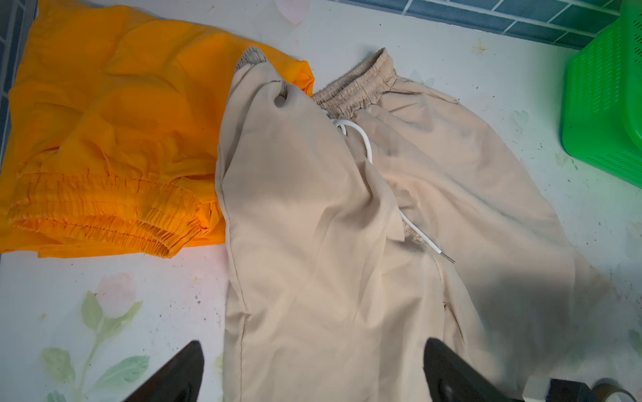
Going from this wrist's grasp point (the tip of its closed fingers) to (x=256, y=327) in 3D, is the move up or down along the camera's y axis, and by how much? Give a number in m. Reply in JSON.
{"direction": "down", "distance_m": 0.076}

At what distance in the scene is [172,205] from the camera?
0.714 ft

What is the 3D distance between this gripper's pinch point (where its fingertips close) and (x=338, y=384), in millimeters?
249

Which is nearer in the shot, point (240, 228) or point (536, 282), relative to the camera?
point (240, 228)

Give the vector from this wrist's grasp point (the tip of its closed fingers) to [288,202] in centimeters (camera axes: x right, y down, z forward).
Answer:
(-2.6, -6.5, 14.2)

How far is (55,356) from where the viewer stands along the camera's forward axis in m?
0.235

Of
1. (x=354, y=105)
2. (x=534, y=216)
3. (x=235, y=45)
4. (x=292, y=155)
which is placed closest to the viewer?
(x=292, y=155)

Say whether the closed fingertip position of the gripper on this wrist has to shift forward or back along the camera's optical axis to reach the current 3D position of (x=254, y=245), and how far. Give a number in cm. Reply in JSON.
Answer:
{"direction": "forward", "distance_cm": 15.9}

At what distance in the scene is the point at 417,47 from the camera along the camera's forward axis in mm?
385

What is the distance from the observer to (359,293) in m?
0.291

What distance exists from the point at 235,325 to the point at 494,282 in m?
0.385

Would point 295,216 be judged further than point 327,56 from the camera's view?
No

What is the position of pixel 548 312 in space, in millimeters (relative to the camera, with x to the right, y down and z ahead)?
(366, 136, 348)

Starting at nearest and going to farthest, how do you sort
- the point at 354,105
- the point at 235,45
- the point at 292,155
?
the point at 292,155
the point at 235,45
the point at 354,105

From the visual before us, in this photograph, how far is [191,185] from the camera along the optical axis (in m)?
0.225

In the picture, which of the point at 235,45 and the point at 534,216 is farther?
the point at 534,216

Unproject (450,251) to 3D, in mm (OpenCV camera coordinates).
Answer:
(209, 48, 342)

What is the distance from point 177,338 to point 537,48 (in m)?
0.761

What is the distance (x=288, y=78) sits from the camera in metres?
0.284

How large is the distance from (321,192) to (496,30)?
0.501m

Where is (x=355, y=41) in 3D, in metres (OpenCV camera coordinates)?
(0.067, -0.263, 0.361)

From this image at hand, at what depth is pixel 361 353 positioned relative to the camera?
300mm

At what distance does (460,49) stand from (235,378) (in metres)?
0.597

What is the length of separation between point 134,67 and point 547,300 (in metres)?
0.635

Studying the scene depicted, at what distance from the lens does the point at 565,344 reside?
335 mm

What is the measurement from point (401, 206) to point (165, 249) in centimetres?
31.0

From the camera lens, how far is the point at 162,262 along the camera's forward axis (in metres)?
0.266
